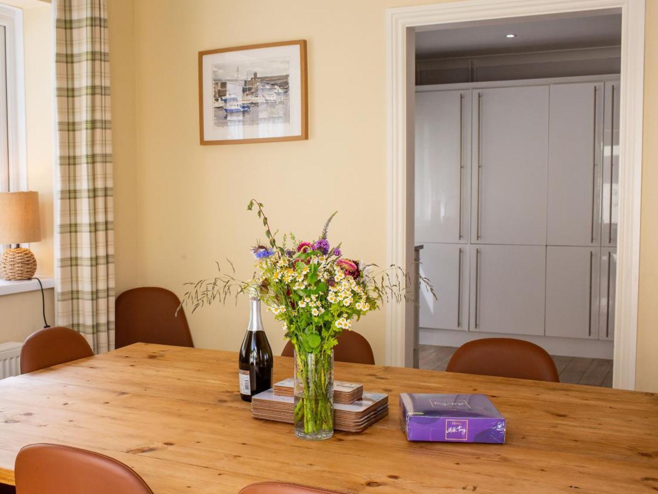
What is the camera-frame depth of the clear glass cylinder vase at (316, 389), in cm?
184.3
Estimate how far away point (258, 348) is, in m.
2.178
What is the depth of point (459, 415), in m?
1.806
